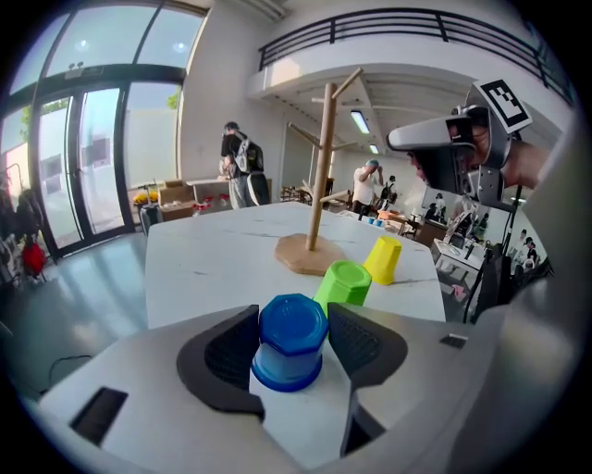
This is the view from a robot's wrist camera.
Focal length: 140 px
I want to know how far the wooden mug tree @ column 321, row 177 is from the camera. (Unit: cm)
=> 24.2 centimeters
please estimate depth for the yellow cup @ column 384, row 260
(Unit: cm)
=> 22.2 centimeters
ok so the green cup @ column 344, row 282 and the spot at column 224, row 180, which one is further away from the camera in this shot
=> The spot at column 224, row 180
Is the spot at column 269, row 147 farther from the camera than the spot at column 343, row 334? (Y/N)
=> Y
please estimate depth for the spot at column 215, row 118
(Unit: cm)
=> 177.6 centimeters
